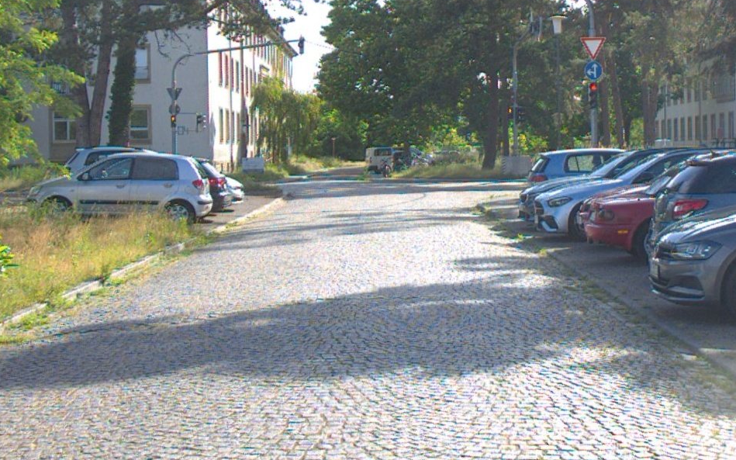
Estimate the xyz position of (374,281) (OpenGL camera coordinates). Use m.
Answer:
(0.09, -0.57, -14.92)

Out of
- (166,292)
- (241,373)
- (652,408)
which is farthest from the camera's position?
(166,292)

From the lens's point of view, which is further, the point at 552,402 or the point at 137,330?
the point at 137,330

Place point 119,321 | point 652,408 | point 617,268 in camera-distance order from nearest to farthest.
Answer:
point 652,408 < point 119,321 < point 617,268

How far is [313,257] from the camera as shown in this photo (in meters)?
18.5

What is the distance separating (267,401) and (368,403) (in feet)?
2.04

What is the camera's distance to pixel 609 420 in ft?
23.6

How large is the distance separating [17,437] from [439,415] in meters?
2.40

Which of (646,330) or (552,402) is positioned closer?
(552,402)

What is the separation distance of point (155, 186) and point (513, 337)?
16.4 meters

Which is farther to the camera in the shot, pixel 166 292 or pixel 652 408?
pixel 166 292

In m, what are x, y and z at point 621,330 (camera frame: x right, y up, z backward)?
(2.25, -0.84, -11.09)

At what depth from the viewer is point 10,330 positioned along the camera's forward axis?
11882mm

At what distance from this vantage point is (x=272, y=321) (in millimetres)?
11388

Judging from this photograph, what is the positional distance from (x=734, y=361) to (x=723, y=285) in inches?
76.3

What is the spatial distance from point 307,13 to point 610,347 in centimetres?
3692

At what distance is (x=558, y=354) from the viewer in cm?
950

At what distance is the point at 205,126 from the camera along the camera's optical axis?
2942 inches

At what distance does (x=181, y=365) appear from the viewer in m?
9.33

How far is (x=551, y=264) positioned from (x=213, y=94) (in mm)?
60925

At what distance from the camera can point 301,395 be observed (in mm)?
7996

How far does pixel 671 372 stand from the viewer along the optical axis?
29.8ft

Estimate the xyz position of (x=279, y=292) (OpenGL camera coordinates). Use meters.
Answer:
(-0.97, -0.64, -13.88)
